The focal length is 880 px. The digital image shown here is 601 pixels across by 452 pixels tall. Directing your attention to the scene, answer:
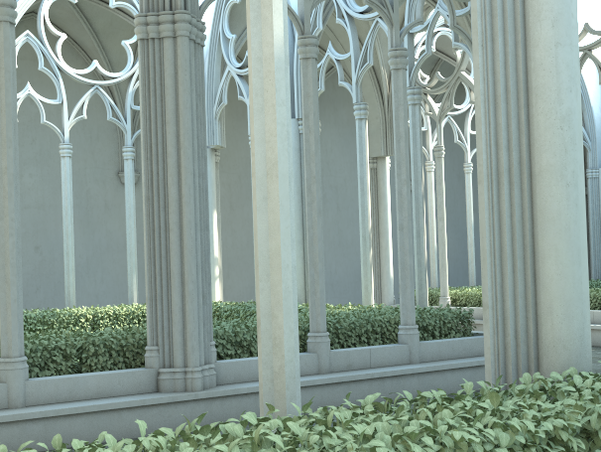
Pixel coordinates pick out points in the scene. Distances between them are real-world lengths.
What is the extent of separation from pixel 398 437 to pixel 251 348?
6.59m

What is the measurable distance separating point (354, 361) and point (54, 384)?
3399 mm

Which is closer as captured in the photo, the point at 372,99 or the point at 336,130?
the point at 372,99

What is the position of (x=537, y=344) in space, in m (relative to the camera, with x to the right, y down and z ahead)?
(1.26, 0.63, 4.71)

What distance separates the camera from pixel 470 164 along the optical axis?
22.5 metres

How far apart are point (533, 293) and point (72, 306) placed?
13.3 m

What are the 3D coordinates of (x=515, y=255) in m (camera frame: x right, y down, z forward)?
(1.15, 0.16, 4.73)

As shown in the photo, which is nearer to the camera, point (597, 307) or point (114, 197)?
point (597, 307)

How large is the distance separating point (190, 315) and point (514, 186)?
177 inches

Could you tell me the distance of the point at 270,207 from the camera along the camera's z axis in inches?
157

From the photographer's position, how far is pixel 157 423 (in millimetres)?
8164

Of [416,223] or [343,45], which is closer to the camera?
[416,223]

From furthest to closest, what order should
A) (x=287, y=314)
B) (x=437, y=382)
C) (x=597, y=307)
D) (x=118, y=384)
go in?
1. (x=597, y=307)
2. (x=437, y=382)
3. (x=118, y=384)
4. (x=287, y=314)

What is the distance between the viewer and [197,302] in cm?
864

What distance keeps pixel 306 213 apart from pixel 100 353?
8.82ft

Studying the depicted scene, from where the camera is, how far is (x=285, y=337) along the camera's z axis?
393cm

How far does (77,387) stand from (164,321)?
3.41 feet

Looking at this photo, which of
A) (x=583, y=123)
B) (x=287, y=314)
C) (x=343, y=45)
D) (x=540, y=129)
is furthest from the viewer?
(x=583, y=123)

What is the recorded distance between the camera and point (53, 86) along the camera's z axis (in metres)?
21.1

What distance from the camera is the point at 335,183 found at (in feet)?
83.4

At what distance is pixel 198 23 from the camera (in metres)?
8.93

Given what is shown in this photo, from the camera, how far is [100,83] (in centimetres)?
1730

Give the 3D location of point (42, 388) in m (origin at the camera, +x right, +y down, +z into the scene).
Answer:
(-2.34, 1.47, 7.90)
